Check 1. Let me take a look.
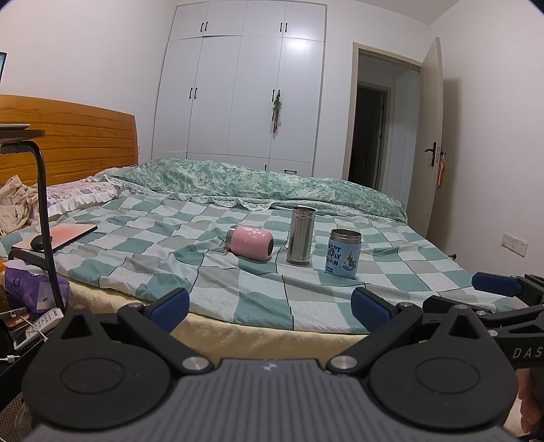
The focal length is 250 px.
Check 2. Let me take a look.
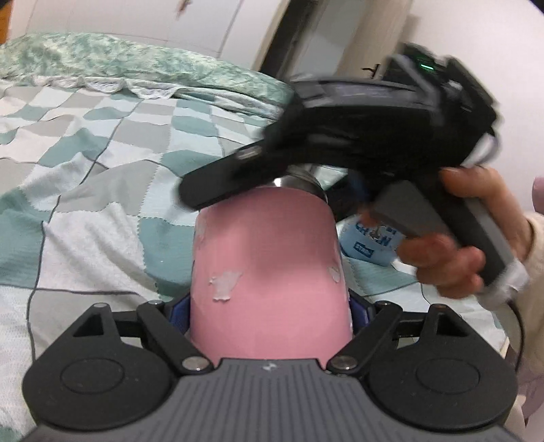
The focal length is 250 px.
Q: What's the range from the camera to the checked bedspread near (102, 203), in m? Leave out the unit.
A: 0.19
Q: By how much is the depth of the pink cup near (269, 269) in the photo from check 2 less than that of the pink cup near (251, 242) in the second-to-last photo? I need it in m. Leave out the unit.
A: 0.56
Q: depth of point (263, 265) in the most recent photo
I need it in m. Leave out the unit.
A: 0.10
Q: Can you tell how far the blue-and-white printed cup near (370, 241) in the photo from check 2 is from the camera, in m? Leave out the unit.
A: 0.27
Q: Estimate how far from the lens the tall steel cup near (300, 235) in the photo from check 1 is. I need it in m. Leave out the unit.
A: 0.67
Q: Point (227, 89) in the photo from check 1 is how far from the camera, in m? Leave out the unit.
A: 2.27
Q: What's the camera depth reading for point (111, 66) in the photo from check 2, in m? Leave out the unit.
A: 0.60
